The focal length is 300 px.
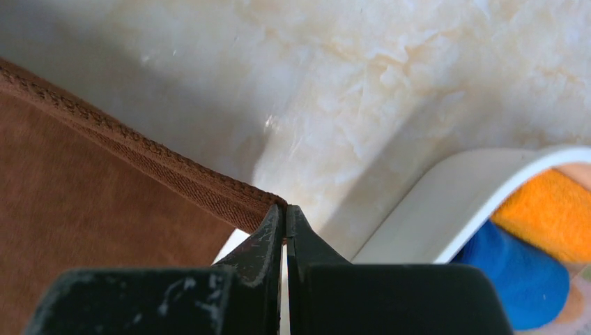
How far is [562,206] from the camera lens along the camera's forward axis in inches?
7.76

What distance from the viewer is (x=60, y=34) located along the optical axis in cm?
15.8

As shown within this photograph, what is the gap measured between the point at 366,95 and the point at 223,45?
0.324 feet

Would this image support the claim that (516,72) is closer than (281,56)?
No

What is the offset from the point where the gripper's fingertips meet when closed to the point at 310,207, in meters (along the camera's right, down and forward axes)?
(0.015, 0.008, 0.081)

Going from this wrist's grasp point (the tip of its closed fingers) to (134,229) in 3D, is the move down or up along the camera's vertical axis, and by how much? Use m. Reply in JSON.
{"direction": "down", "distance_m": 0.020}

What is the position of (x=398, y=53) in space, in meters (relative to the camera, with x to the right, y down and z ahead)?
(0.070, -0.078, 0.202)

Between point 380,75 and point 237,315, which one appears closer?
point 237,315

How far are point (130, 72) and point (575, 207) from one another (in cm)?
29.7

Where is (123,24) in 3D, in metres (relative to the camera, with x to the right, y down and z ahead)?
(-0.094, -0.079, 0.162)

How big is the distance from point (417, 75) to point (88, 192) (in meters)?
0.233

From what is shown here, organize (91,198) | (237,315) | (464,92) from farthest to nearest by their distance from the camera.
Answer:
(464,92) → (91,198) → (237,315)

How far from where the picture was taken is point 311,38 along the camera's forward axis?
0.614ft

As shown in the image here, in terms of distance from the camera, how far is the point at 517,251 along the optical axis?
0.208 meters

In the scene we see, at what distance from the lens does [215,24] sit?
173mm

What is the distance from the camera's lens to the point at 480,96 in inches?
8.94

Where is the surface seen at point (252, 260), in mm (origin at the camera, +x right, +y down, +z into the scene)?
(-12, 24, 81)

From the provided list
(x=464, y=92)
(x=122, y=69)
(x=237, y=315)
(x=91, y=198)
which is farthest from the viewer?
(x=464, y=92)

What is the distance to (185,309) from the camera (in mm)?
31

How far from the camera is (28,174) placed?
0.179 metres

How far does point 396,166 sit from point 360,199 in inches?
1.50

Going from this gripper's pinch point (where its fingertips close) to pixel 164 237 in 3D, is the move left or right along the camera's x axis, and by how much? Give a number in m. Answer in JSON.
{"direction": "left", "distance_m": 0.088}

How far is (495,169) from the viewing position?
0.569 feet

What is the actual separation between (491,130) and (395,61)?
105 mm

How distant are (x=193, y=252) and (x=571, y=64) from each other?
1.064ft

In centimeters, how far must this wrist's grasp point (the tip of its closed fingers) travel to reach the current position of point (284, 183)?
7.0

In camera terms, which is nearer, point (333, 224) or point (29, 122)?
point (29, 122)
